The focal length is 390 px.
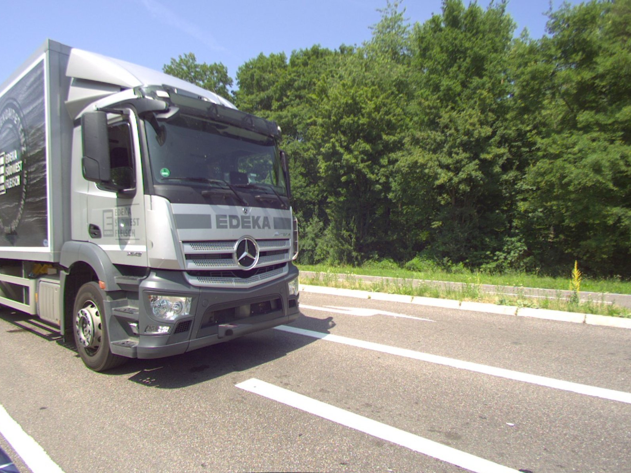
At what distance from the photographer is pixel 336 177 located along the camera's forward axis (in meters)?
27.0

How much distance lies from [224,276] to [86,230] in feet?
5.41

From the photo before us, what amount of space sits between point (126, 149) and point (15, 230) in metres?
2.14

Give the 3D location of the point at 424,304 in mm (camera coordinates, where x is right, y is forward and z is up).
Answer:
(2270, 8478, -1382)

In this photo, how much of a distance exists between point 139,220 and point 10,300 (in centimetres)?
398

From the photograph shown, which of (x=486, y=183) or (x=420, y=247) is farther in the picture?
(x=420, y=247)

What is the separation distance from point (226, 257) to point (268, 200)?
100 centimetres

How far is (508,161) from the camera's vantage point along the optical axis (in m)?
24.9

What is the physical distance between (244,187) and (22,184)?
109 inches

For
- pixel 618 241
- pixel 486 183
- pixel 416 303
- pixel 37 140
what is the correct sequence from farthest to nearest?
1. pixel 486 183
2. pixel 618 241
3. pixel 416 303
4. pixel 37 140

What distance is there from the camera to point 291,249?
207 inches

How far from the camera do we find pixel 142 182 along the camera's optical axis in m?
3.79

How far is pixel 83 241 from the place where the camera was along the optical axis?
426 cm

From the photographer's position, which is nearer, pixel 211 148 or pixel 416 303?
pixel 211 148

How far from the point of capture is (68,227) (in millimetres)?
4760

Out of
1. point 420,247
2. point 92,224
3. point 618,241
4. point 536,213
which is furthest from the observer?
point 420,247

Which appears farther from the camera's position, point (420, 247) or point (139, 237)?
point (420, 247)

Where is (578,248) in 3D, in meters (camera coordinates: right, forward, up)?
(14.65, 23.26, -0.66)

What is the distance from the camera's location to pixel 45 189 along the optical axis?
473cm

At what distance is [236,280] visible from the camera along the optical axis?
4.38m

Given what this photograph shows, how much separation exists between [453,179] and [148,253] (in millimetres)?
20231

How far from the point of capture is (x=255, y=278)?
15.2 feet

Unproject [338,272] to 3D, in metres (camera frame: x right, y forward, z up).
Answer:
(0.58, 10.35, -0.92)
